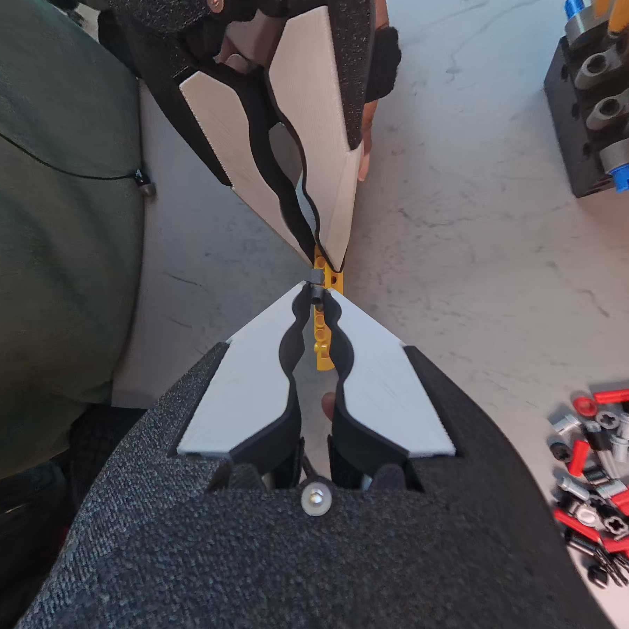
Prompt: is the dark grey connector near (315, 294) further away than 8 centimetres from cam
(Y/N)
Response: Y

Prompt: How far into the scene is the point at (265, 176), counting from the camera? Round it.
Response: About 13 centimetres

Prompt: What's nearer the camera in this picture, the point at (307, 412) or the point at (585, 106)?
Response: The point at (585, 106)

Prompt: Estimate how far from the lens the point at (5, 273) is. Round it.
Response: About 19 centimetres

Prompt: Estimate the real-world distance between the dark grey connector near (315, 294) and the point at (265, 176). Round it.
Response: About 6 centimetres

Prompt: Estimate how far the point at (91, 170) lies from the point at (307, 412) in the physical scene. Round it.
Response: About 25 centimetres

Prompt: Guess how far the point at (91, 170) is from the lens. Round it.
Response: About 23 centimetres

